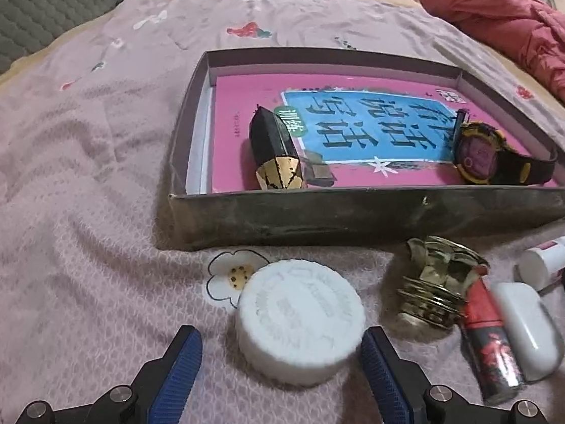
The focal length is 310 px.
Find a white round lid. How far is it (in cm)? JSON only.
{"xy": [299, 315], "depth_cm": 11.3}
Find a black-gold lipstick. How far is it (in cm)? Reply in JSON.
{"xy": [270, 144], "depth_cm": 15.6}
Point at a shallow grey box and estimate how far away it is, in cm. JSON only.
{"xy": [335, 215], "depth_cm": 13.2}
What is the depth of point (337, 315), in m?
0.116
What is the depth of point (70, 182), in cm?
17.3
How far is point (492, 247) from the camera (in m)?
0.161
